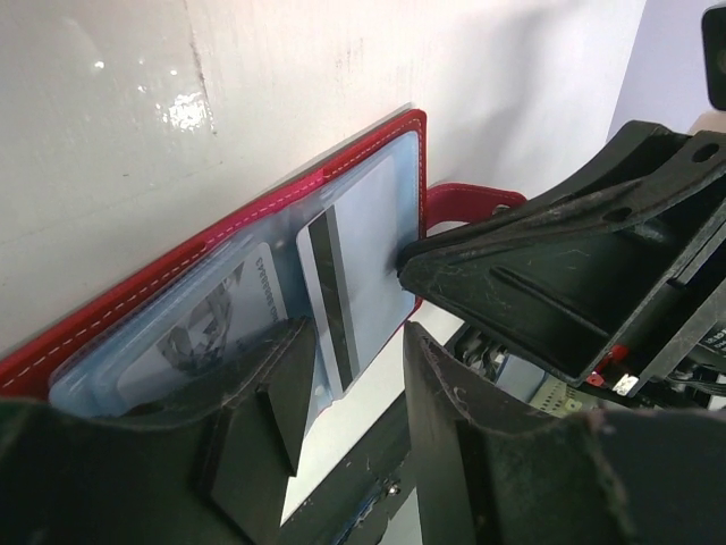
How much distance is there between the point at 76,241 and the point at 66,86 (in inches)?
1.15

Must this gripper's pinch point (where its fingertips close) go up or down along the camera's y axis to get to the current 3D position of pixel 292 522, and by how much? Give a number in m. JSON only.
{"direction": "down", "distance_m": 0.101}

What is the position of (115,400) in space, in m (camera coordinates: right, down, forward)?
(-0.056, 0.027, 0.097)

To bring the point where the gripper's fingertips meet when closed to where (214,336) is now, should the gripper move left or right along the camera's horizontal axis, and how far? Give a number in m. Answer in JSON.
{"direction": "left", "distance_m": 0.036}

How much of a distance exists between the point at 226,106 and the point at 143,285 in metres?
0.047

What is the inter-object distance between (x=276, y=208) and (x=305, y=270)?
0.021 meters

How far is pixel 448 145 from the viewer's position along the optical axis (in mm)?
203

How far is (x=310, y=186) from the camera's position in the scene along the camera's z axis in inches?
5.28

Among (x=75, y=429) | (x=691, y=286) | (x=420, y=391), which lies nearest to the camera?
(x=75, y=429)

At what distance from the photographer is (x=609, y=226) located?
0.153 metres

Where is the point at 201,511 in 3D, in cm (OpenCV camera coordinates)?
(-2.3, 3.3, 6.2)

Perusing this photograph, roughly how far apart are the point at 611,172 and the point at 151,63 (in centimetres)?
17.1

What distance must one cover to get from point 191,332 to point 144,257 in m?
0.022

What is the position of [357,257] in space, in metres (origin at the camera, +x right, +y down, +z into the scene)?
(-0.004, -0.007, 0.160)

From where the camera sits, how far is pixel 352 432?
22.8 cm

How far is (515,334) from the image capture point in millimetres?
179

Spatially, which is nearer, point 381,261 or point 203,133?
point 203,133

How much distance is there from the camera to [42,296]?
0.287 ft

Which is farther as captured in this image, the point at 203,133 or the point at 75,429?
the point at 203,133

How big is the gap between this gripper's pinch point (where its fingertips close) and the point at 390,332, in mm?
58

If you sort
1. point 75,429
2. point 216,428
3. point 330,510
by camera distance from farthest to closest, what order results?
point 330,510
point 216,428
point 75,429

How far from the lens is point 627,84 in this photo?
507 millimetres

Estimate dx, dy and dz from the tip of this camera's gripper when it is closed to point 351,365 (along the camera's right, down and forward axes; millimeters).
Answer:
(-2, 20, 32)

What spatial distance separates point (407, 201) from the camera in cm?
17.7

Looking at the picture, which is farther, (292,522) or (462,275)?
(292,522)

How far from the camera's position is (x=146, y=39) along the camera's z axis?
8.7 centimetres

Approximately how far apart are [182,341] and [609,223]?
14.1 cm
